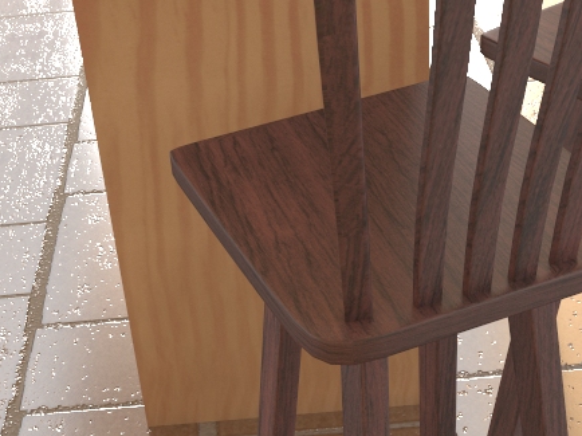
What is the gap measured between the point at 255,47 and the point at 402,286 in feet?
2.64

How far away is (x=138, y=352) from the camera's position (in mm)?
2141

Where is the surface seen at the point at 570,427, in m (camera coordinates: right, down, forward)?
(0.50, 0.38, 2.17)

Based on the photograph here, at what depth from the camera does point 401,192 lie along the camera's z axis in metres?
1.26

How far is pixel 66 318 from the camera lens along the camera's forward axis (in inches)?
100

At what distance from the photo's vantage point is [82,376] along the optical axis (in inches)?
93.6

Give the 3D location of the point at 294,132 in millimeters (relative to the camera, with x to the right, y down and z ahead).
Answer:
(4, -100, 1388)

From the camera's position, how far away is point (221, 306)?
210cm

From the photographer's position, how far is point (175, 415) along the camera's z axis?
2227 millimetres

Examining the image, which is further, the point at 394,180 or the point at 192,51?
the point at 192,51

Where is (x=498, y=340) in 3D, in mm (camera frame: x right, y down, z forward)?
(413, 244, 2390)

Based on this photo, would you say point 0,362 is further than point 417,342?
Yes

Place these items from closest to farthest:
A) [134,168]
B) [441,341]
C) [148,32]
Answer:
[441,341]
[148,32]
[134,168]

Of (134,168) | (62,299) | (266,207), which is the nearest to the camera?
(266,207)

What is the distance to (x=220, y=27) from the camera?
5.95 feet

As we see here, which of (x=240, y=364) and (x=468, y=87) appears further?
(x=240, y=364)

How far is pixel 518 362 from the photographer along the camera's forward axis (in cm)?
132

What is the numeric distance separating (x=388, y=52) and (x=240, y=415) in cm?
77

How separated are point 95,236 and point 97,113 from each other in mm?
968

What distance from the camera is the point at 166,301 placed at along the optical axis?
2.08m

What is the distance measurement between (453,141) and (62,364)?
1.61 m

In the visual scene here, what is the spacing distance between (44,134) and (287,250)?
2208mm

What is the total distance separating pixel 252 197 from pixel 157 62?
0.63 meters
